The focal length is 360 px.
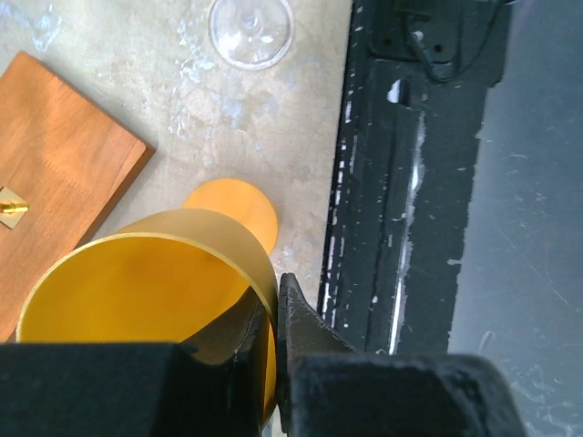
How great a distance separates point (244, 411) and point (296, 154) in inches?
9.85

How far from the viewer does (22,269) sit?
0.915 feet

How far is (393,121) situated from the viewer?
0.29 m

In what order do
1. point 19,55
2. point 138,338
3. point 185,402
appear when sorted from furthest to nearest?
point 19,55, point 138,338, point 185,402

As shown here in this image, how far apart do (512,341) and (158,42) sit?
39.1cm

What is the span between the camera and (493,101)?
11.28 inches

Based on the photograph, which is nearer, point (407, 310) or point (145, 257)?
point (145, 257)

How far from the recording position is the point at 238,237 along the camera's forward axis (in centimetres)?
13.0

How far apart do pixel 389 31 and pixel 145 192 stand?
23.8cm

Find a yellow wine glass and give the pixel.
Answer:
(138, 283)

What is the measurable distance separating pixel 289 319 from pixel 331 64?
0.826 feet

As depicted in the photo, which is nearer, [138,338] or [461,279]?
[138,338]

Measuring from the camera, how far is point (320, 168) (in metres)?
0.30

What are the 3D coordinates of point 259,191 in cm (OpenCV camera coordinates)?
(-2.9, -2.4, 28.4)

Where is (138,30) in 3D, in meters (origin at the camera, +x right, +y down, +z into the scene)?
(-0.128, -0.155, 0.284)

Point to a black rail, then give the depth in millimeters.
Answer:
[383, 182], 293 millimeters

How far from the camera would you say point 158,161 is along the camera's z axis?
29.3 cm

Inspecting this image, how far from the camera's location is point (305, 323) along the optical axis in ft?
0.29

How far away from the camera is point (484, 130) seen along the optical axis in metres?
0.29
